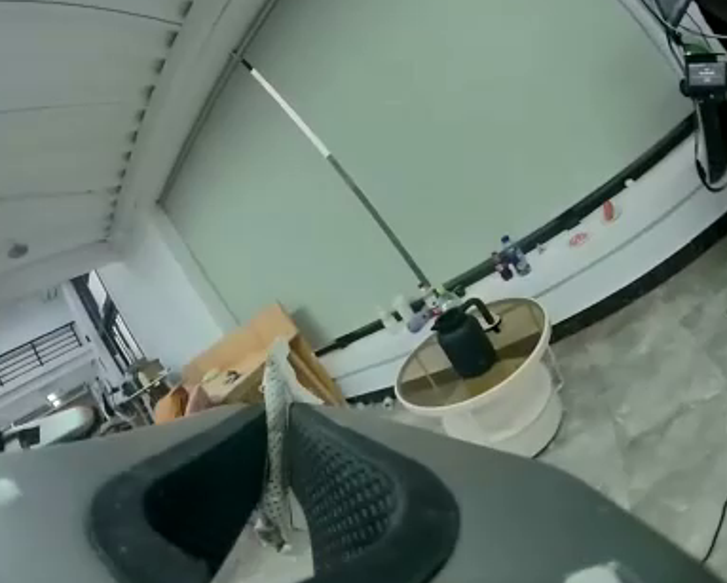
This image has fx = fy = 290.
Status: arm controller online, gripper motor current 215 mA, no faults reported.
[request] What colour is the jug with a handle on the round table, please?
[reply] Black
[request] How far is the surface at 447,304 from where the picture was taken? Roughly is fine.
[reply] 1.2 meters
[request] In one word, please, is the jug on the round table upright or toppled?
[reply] Upright
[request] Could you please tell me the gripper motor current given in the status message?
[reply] 215 mA
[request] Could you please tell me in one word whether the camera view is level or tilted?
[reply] Tilted
[request] Of the surface at 310,190 and the spot at pixel 276,462, which sits deeper in the scene?
[reply] the surface at 310,190
